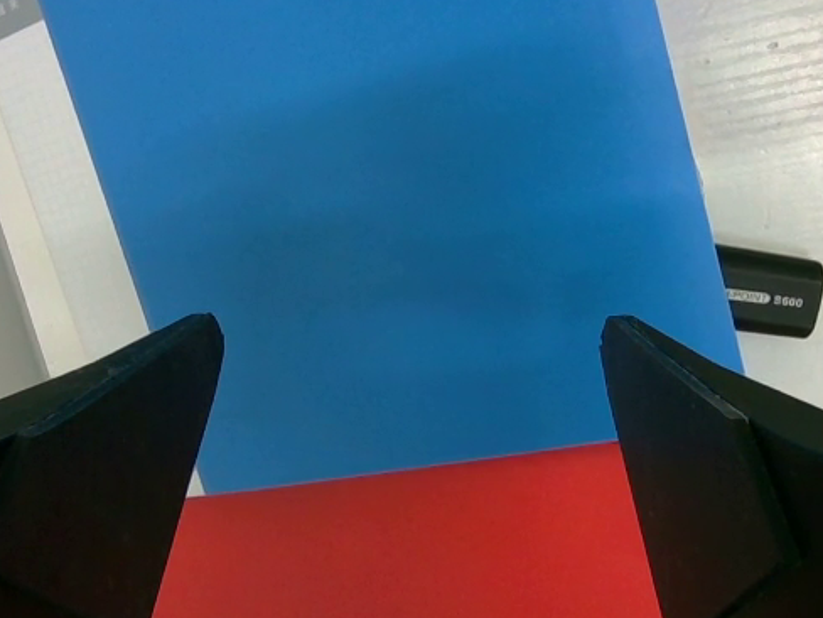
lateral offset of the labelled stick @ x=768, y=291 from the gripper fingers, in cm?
Estimate: 10.4 cm right.
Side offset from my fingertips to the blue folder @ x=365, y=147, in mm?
Roughly 17 mm left for the blue folder @ x=365, y=147.
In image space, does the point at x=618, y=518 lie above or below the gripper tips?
The point at x=618, y=518 appears below the gripper tips in the image.
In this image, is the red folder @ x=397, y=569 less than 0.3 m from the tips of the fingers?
yes
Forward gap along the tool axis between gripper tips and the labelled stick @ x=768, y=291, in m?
Roughly 0.032 m.
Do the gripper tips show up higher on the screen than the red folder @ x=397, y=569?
Yes.
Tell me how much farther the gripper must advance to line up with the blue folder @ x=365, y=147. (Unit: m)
Estimated 0.080 m.
